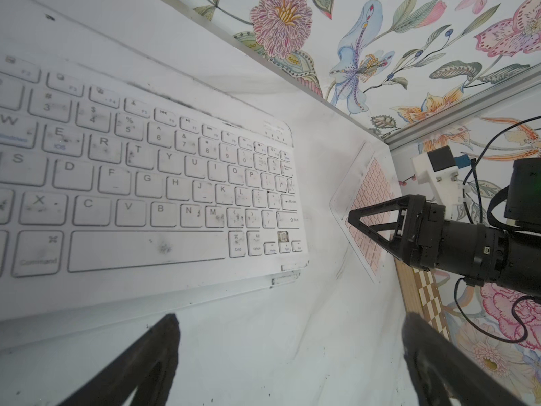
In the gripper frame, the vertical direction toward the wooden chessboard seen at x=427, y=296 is down.
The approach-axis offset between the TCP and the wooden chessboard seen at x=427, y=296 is 23 cm.
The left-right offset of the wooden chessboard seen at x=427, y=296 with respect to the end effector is 25 cm right.
